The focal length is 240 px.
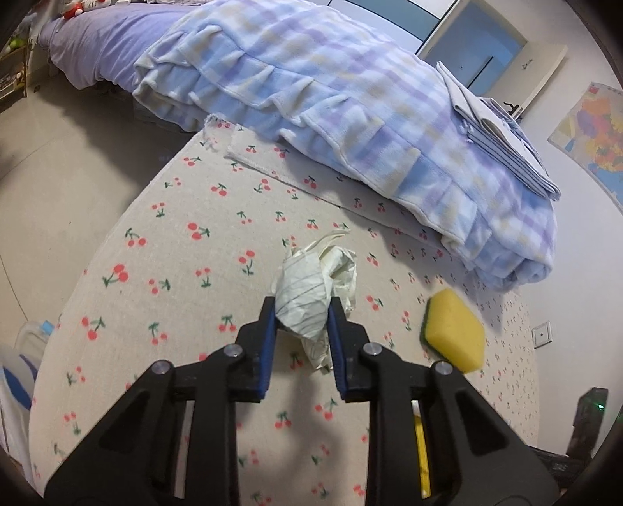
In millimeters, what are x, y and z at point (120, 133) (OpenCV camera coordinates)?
(-574, -353, 533)

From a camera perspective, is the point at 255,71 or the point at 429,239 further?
the point at 429,239

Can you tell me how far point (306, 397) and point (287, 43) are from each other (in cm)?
33.2

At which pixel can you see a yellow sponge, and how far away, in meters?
(454, 335), 0.175 meters

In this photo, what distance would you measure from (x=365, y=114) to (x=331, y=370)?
221mm

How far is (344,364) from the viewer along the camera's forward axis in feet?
0.235

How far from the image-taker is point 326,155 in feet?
0.742

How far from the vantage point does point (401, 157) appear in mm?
204

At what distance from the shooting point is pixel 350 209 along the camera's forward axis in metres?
0.244

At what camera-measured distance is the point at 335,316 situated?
0.103 metres

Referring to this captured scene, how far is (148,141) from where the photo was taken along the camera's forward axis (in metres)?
0.570

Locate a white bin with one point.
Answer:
(16, 374)

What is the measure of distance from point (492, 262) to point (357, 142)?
0.239 m

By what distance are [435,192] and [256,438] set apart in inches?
9.78

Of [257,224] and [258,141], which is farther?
[258,141]

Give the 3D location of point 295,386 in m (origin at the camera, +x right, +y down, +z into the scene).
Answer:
(-0.004, 0.087, 0.130)

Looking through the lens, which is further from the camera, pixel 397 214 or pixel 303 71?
pixel 397 214

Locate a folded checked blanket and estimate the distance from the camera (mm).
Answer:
[331, 109], 197 mm

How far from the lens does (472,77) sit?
2187 mm

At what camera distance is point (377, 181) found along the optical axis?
21.5 cm

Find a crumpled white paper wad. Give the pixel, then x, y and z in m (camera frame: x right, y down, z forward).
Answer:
[312,288], at (0.005, 0.021, 0.113)

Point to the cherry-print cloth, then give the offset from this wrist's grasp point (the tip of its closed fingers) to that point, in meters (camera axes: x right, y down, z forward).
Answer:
(175, 253), offset (-0.083, -0.029, 0.011)
